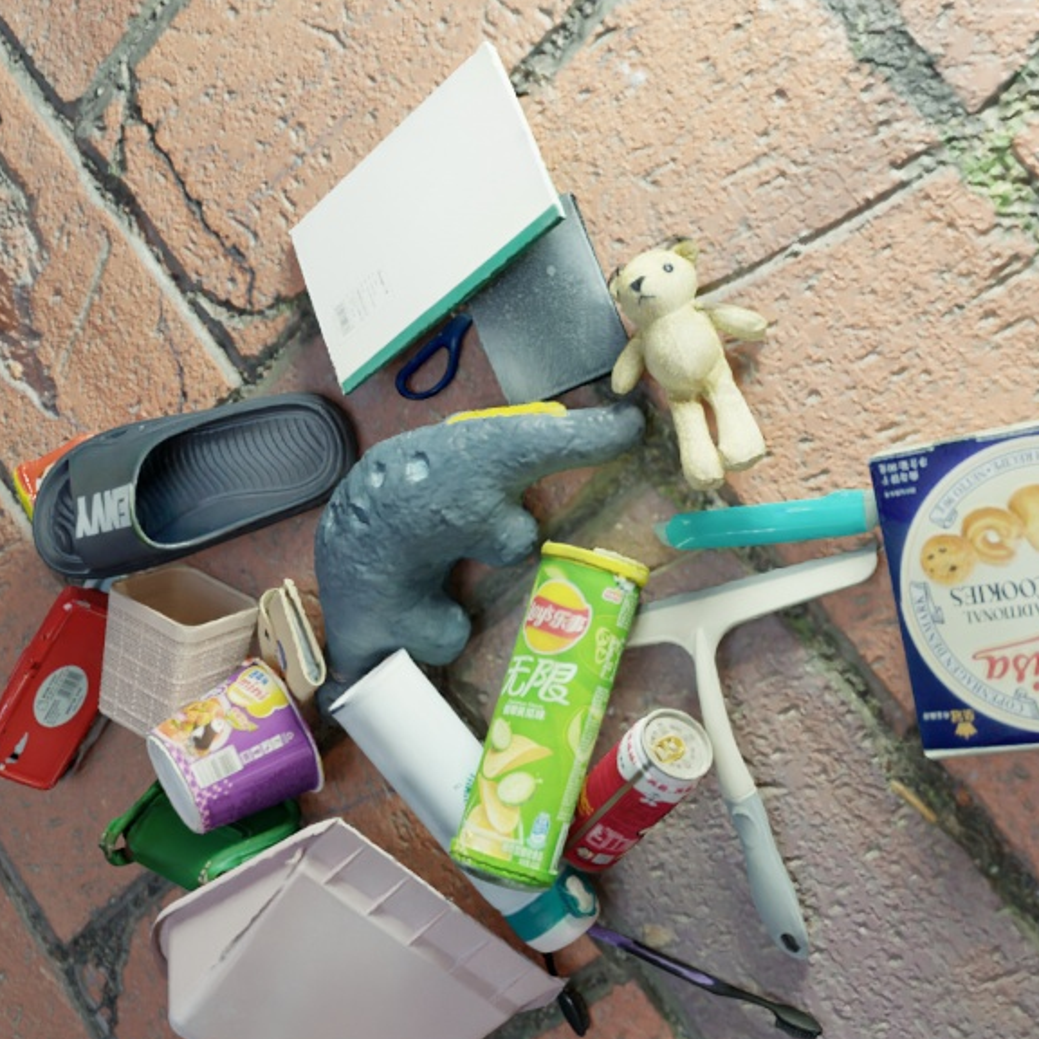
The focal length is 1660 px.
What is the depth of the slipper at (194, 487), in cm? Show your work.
Edge pixels: (32, 529), (354, 432)
True span across the line of sight: about 24.7 cm
Span in the image = sqrt((354 - 32)^2 + (529 - 432)^2) = 336 px
Distance from the camera = focal length * true span / span in the image = 1660 * 24.7 / 336 = 122.0 cm
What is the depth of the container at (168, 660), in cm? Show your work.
Edge pixels: (145, 571), (145, 735)
True span across the line of sight: about 12.7 cm
Span in the image = 735 - 571 = 164 px
Distance from the camera = focal length * true span / span in the image = 1660 * 12.7 / 164 = 128.5 cm
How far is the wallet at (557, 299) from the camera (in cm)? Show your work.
Edge pixels: (570, 195), (507, 402)
True span across the line of sight: about 14.2 cm
Span in the image = sqrt((570 - 507)^2 + (402 - 195)^2) = 216 px
Distance from the camera = focal length * true span / span in the image = 1660 * 14.2 / 216 = 109.1 cm
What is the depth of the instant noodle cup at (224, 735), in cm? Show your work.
Edge pixels: (163, 792), (302, 716)
True span across the line of sight: about 11.7 cm
Span in the image = sqrt((302 - 163)^2 + (792 - 716)^2) = 158 px
Distance from the camera = focal length * true span / span in the image = 1660 * 11.7 / 158 = 122.9 cm
